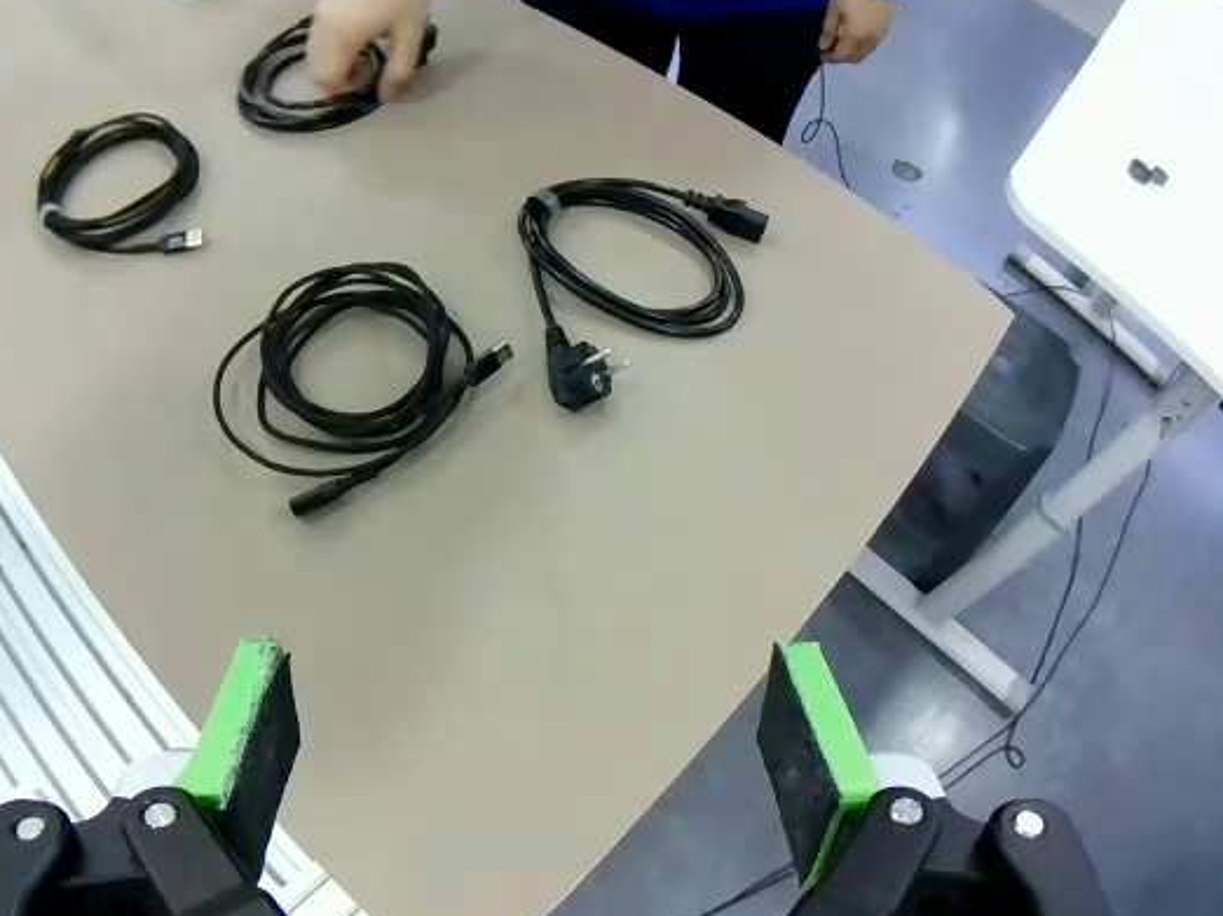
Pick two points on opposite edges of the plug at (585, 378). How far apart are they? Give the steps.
Actual size ≈ 4.3 cm
Edge pixels: (546, 361), (610, 390)
Apparent size = √((610 - 546)² + (390 - 361)²) = 70 px
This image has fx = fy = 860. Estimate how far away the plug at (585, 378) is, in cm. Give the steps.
Depth = focal length · actual size / apparent size = 860 · 4.3 / 70 = 52.8 cm
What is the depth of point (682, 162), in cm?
63.1
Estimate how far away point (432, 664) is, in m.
0.446
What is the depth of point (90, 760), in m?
0.548
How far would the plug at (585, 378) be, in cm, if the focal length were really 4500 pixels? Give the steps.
Depth = focal length · actual size / apparent size = 4500 · 4.3 / 70 = 276.4 cm
